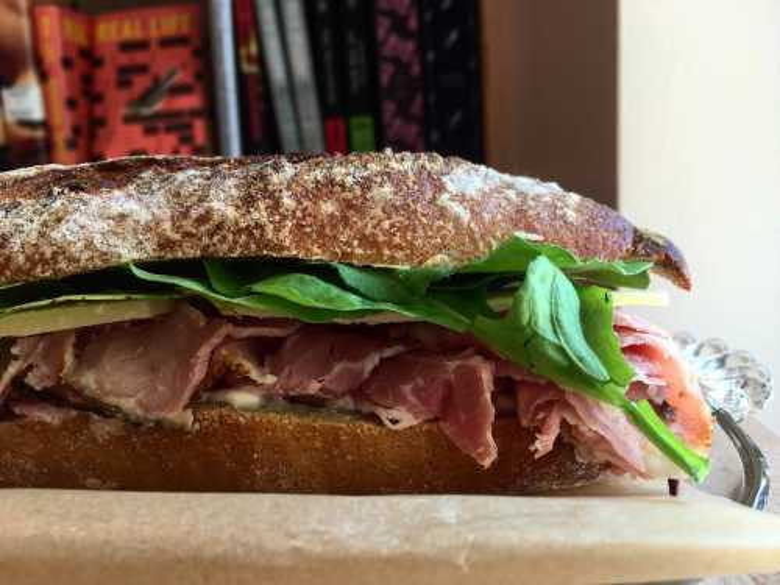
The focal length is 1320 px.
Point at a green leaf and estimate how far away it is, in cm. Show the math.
Location: (570, 368)
Edge pixels: (517, 300), (707, 468)
Size in pixels = √((707 - 517)² + (468 - 300)²) = 254 px
True size ≈ 6.3 cm
Depth = focal length · true size / size in pixels = 1320 · 6.3 / 254 = 32.7 cm
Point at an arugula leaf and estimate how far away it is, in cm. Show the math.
Location: (239, 301)
Edge pixels: (130, 269), (342, 315)
Size in pixels = √((342 - 130)² + (315 - 269)²) = 217 px
True size ≈ 5.5 cm
Depth = focal length · true size / size in pixels = 1320 · 5.5 / 217 = 33.5 cm
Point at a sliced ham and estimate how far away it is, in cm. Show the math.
Location: (150, 364)
Edge pixels: (70, 384), (226, 334)
Size in pixels = √((226 - 70)² + (384 - 334)²) = 164 px
True size ≈ 4.3 cm
Depth = focal length · true size / size in pixels = 1320 · 4.3 / 164 = 34.6 cm
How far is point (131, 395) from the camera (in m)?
0.347
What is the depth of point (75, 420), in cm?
35.4
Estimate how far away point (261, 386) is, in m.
0.348
